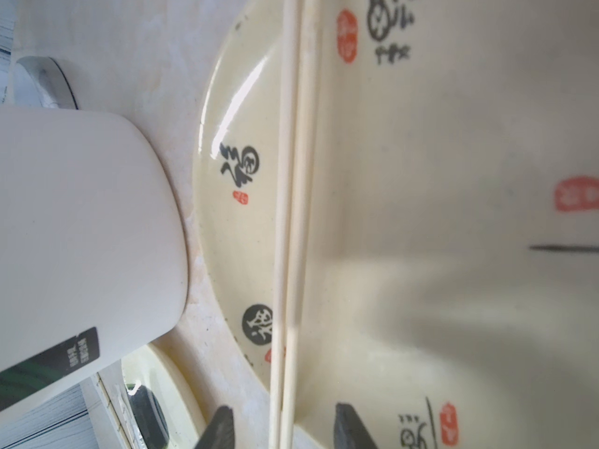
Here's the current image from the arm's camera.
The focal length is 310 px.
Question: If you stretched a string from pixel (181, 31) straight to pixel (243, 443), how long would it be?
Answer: 232 mm

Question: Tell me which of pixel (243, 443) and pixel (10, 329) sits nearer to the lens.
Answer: Pixel (10, 329)

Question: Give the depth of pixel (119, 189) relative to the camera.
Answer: 164 mm

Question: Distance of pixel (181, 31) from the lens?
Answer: 155 mm

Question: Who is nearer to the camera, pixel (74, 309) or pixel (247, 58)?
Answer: Pixel (247, 58)

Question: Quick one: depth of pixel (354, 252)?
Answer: 108 mm

